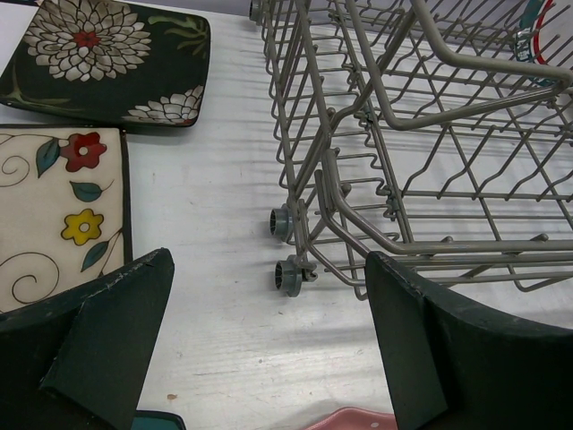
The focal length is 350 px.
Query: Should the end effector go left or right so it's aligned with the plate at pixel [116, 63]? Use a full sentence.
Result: Relative to the gripper, the plate at pixel [116, 63] is on the left.
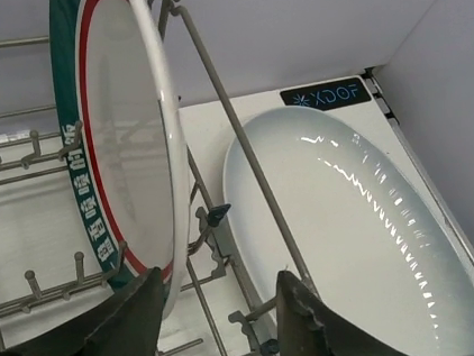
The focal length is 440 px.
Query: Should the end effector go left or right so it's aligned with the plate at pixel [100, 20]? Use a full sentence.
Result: Relative to the gripper, the plate at pixel [100, 20] is on the left.
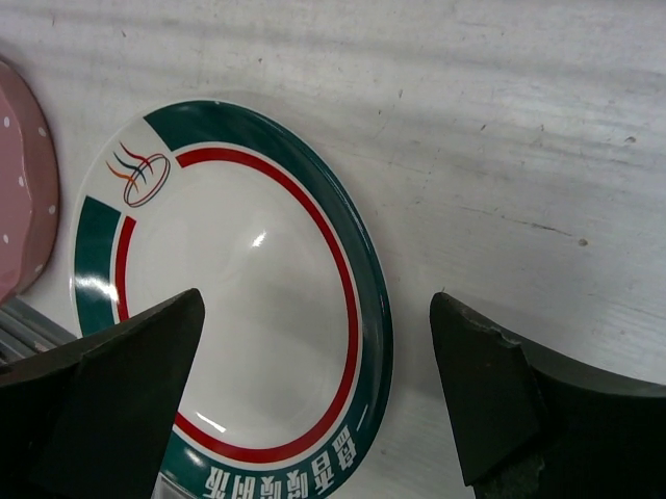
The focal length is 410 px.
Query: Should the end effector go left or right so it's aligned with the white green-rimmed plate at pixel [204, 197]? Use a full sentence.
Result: Relative to the gripper, the white green-rimmed plate at pixel [204, 197] is on the left.
